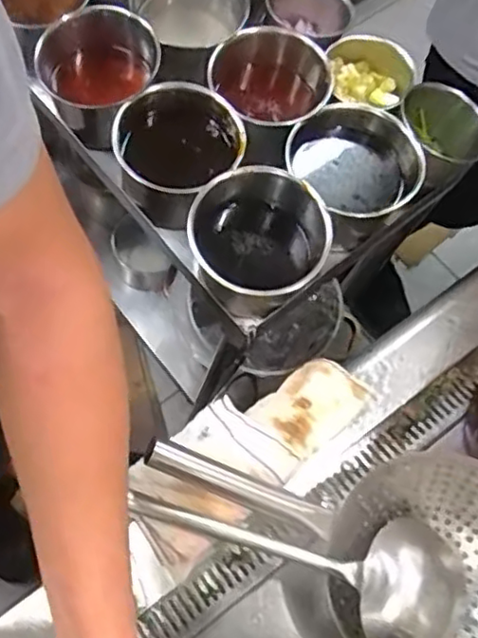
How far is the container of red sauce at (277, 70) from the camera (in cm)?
86.1
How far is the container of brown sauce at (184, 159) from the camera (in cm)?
81.4
